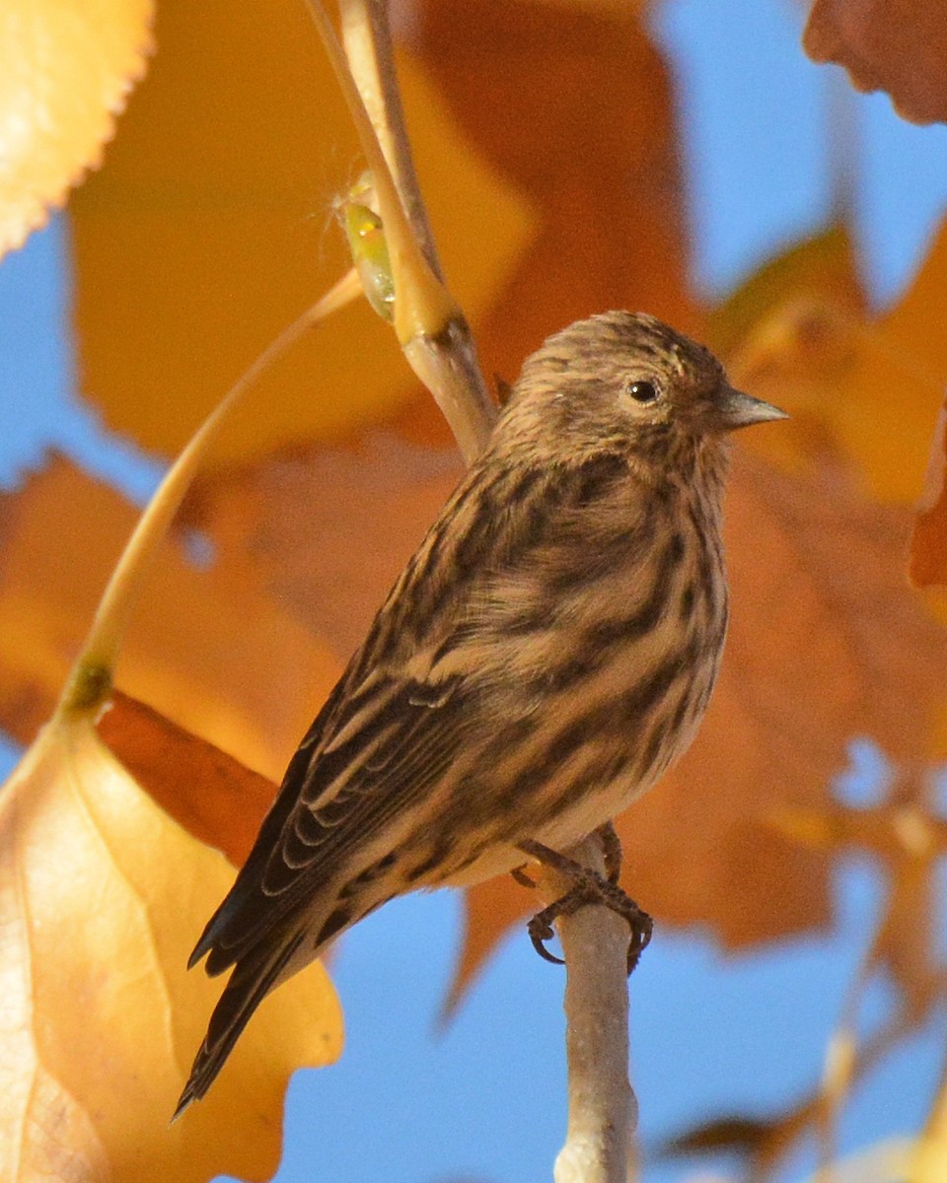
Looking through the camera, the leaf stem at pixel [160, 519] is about 291 millimeters away.
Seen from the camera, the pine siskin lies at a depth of 312 millimeters.
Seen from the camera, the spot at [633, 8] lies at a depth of 358 millimeters.
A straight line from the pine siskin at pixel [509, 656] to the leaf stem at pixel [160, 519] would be 48 millimeters long.
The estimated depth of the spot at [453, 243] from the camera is 348 millimeters.
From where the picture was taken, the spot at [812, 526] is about 331 millimeters away.
